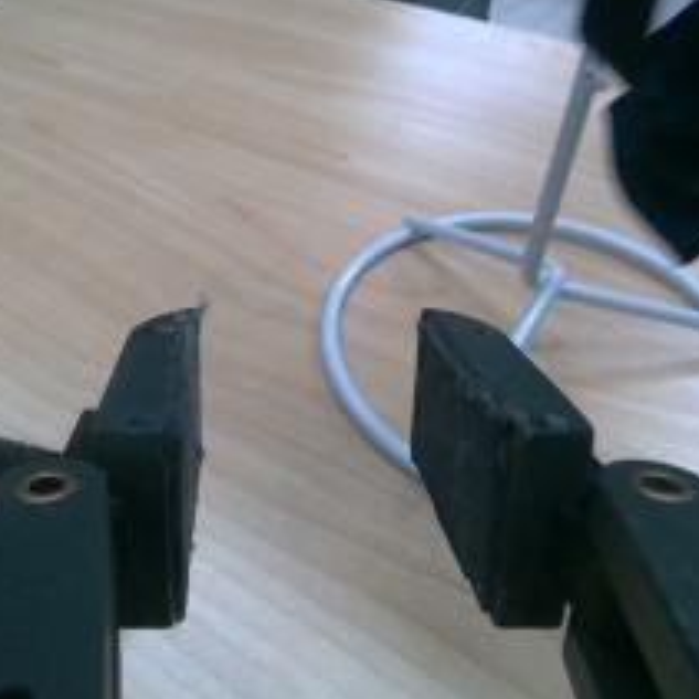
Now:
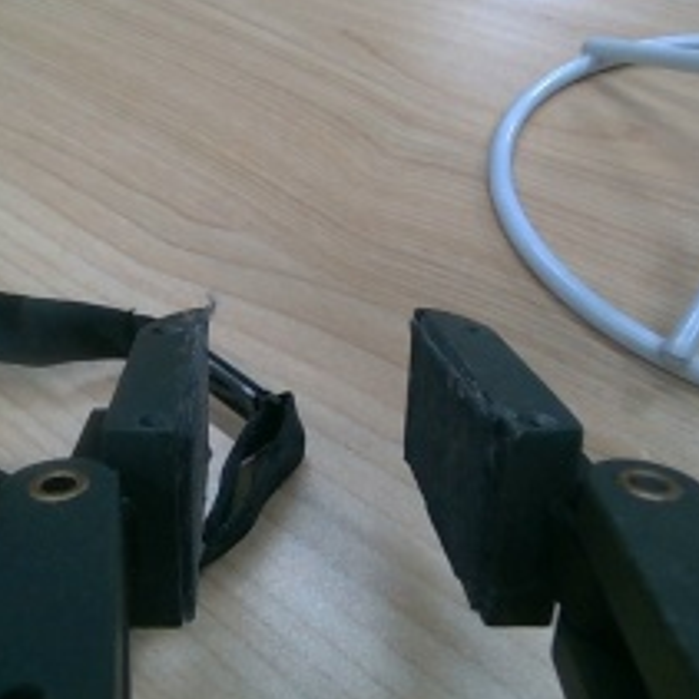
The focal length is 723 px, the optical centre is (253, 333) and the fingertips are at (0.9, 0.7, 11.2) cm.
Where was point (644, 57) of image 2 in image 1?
[439, 233]
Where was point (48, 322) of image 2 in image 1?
out of view
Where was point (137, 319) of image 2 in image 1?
[26, 449]
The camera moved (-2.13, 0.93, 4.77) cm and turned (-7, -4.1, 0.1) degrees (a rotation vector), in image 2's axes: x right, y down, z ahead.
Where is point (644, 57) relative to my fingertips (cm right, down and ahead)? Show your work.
Match in image 1: (439, 233)
Lens distortion: small
Corrected for the turn = (439, 233) rotated by (7, 4.1, -0.1) degrees = (501, 137)
Parallax in x = 501 − 644 = -143 px
Pixels from centre = 501 − 253 = 248 px
Depth = (focal length × move right − pixels from centre × move ahead) / parallax = (723 × (-2.13) − 248 × 4.77) / (-143) = (-1539.99 − 1182.96) / (-143) = -2722.95 / (-143) = 19.0 cm
Right of the camera = (x − centre x) × depth / focal length = (644 − 253) × 19.0 / 723 = 10.3 cm
Down from the camera = (y − centre y) × depth / focal length = (57 − 333) × 19.0 / 723 = -7.3 cm
Offset = (right, down, depth) − fingertips = (10.3, -7.3, 19.0) − (0.9, 0.7, 11.2) = (9.4, -8.0, 7.8) cm
If I closed now, would that point be between the fingertips? no
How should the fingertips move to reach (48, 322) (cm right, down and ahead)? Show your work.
Match in image 1: out of view, so can't triangulate
Depth by eye ≈ 14.4 cm
Right of the camera = (x − centre x) × depth / focal length = (48 − 253) × 14.4 / 723 = -4.1 cm
Down from the camera = (y − centre y) × depth / focal length = (322 − 333) × 14.4 / 723 = -0.2 cm
Offset = (right, down, depth) − fingertips = (-4.1, -0.2, 14.4) − (0.9, 0.7, 11.2) = (-5.0, -0.9, 3.2) cm
If I closed now, would that point be between the fingertips? no
